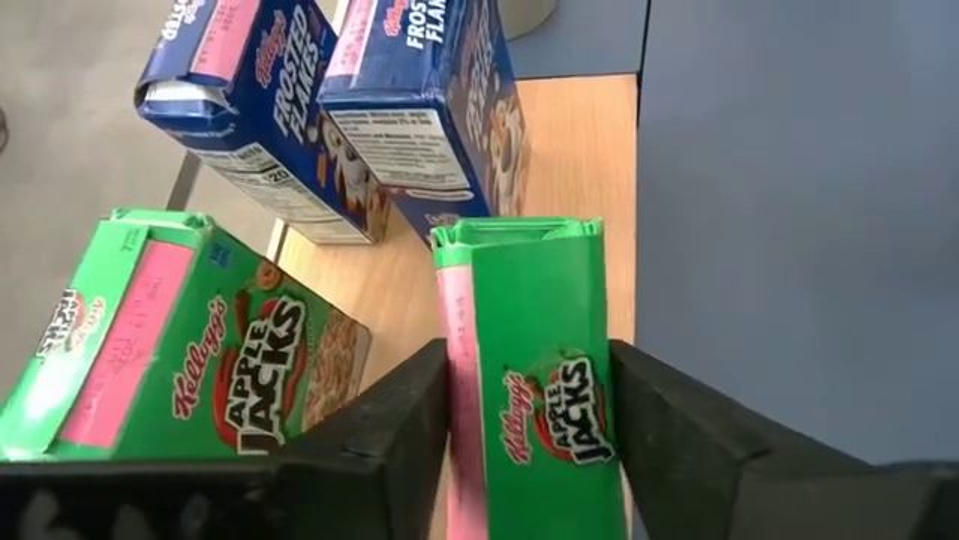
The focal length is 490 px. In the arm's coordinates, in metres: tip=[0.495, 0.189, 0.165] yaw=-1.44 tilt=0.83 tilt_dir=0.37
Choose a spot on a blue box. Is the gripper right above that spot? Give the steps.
Blue box: pixel (417, 90)
Where the gripper would land: (528, 359)
Gap right in the picture ~ -0.028 m
Gap up in the picture ~ 0.078 m
Picture right, in the arm's axes = (cos(yaw), sin(yaw)) = (cos(-1.44), sin(-1.44)) = (0.130, -0.991)
Picture up, in the arm's axes = (-sin(yaw), cos(yaw)) = (0.991, 0.130)
Move = gap right * picture right + gap up * picture up = -0.028 * (0.130, -0.991) + 0.078 * (0.991, 0.130) = (0.074, 0.038) m
Goal = tip + move = (0.495, 0.189) + (0.074, 0.038) = (0.569, 0.227) m
Length of the move = sqrt(0.074**2 + 0.038**2) = 0.083 m
Lined up (within 0.02 m)? 0.083 >= 0.02, so no
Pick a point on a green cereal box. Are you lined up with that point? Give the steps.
Green cereal box: pixel (198, 359)
Where the gripper would land: (528, 359)
Gap right in the picture ~ -0.097 m
Gap up in the picture ~ 0.008 m
Picture right, in the arm's axes = (cos(yaw), sin(yaw)) = (cos(-1.44), sin(-1.44)) = (0.130, -0.991)
Picture up, in the arm's axes = (-sin(yaw), cos(yaw)) = (0.991, 0.130)
Move = gap right * picture right + gap up * picture up = -0.097 * (0.130, -0.991) + 0.008 * (0.991, 0.130) = (-0.005, 0.097) m
Goal = tip + move = (0.495, 0.189) + (-0.005, 0.097) = (0.490, 0.286) m
Length of the move = sqrt((-0.005)**2 + 0.097**2) = 0.097 m
Lined up (within 0.02 m)? 0.097 >= 0.02, so no
